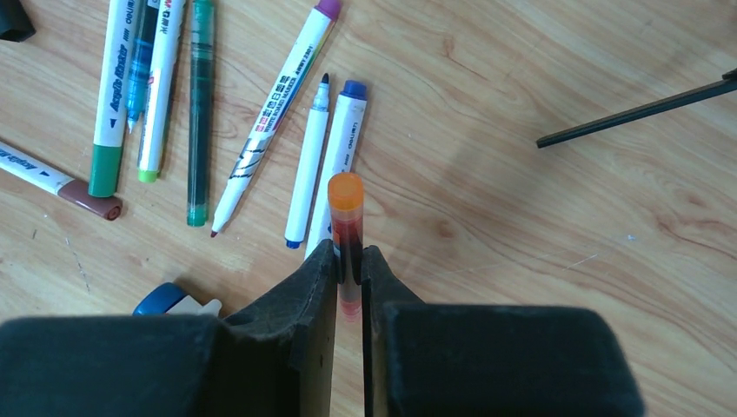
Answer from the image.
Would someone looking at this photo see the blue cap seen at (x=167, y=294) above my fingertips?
no
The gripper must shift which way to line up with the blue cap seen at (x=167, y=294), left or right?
left
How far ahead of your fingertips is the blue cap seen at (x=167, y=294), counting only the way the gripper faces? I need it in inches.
0.5 inches
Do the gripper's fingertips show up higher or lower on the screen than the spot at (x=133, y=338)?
higher
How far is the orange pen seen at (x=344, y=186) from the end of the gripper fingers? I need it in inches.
1.7 inches
